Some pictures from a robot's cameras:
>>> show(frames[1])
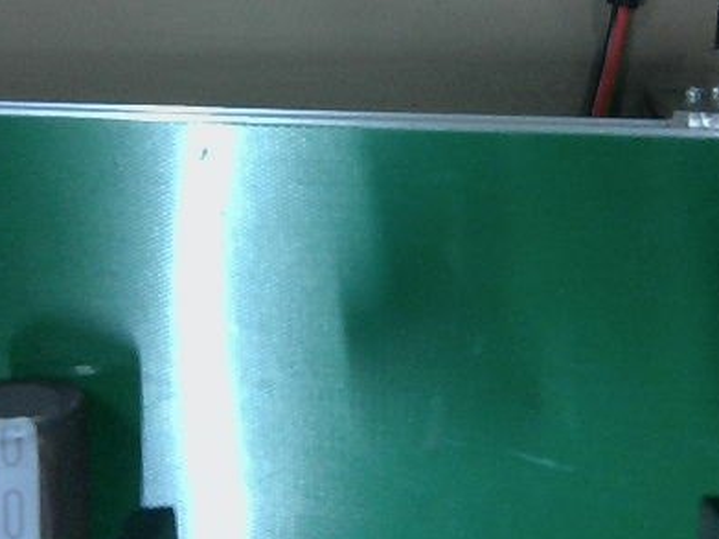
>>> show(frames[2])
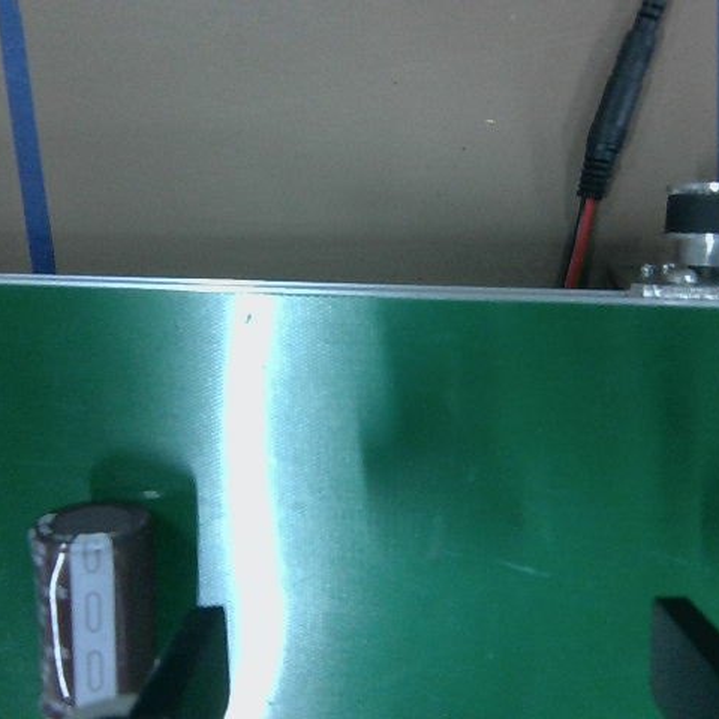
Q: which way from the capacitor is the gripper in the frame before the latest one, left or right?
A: right
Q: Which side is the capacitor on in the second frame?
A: left
